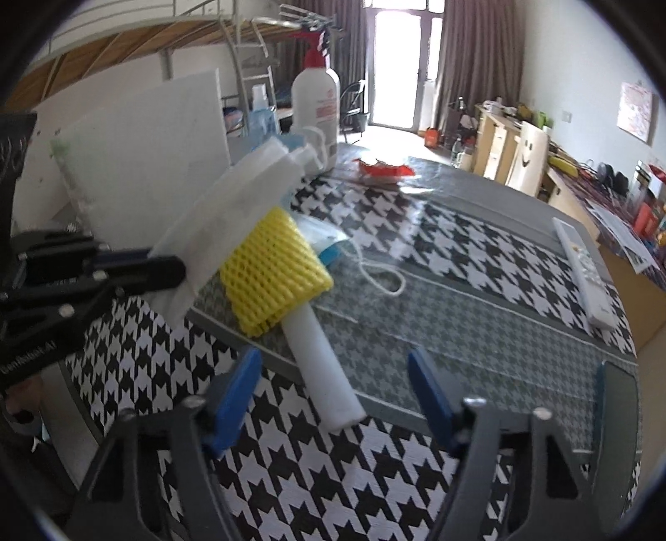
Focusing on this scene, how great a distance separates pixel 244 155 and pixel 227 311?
1.126 feet

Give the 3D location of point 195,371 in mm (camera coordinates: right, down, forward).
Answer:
(-88, 56, 139)

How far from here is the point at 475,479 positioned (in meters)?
0.04

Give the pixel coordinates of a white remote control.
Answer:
(583,273)

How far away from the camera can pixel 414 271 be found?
0.20 meters

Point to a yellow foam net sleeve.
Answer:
(273,273)

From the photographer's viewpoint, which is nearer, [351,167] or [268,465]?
[268,465]

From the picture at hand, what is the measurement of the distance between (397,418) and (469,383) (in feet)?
0.17

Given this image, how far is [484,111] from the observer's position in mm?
1722

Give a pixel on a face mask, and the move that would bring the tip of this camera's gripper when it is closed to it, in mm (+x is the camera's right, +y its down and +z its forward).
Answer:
(333,246), offset (-1, -64, 61)

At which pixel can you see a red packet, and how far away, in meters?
[385,169], 0.281 meters

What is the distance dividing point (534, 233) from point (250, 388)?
0.35 meters

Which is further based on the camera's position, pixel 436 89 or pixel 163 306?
pixel 436 89

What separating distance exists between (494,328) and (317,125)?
0.28 metres

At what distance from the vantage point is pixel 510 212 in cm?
27.8

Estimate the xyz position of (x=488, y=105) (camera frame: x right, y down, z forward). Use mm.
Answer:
(1556, -1787, 1746)

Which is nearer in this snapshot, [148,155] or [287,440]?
[287,440]

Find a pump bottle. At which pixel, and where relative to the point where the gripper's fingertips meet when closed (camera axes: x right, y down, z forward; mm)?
(316, 112), offset (-21, -237, 123)

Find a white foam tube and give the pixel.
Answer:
(323, 366)

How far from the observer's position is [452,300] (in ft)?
0.59

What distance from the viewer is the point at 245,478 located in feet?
0.32

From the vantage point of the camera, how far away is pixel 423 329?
0.16m

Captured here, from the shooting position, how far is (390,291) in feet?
0.60
